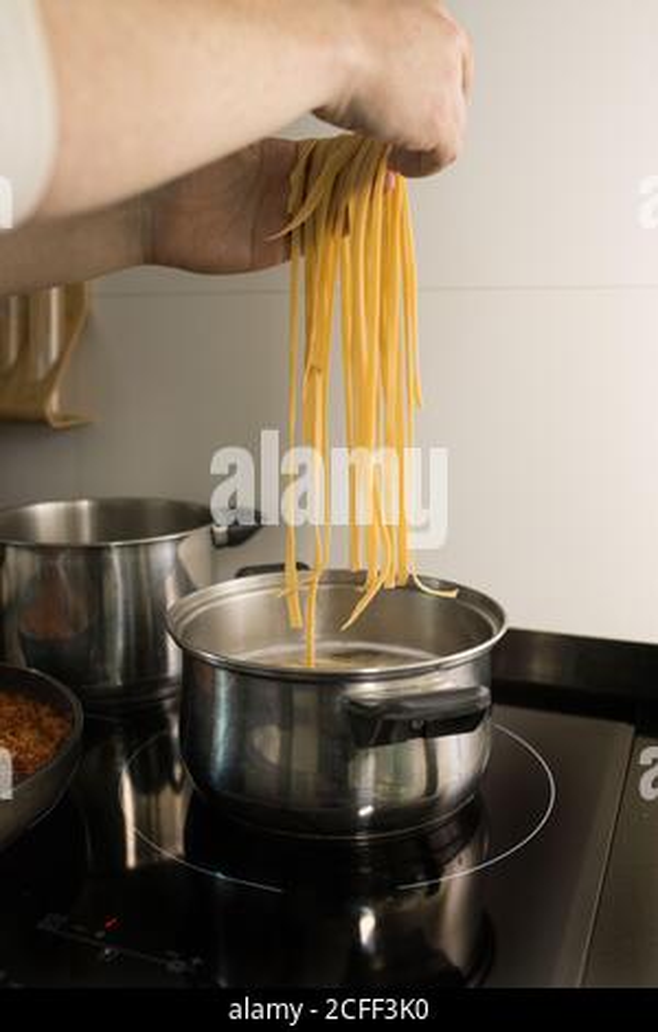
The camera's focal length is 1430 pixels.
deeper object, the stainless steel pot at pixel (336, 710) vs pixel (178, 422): pixel (178, 422)
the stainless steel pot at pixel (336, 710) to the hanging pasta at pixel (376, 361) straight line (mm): 210
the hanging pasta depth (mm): 847
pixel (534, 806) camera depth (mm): 861
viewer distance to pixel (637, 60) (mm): 945
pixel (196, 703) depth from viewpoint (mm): 824
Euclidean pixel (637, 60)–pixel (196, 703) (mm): 510
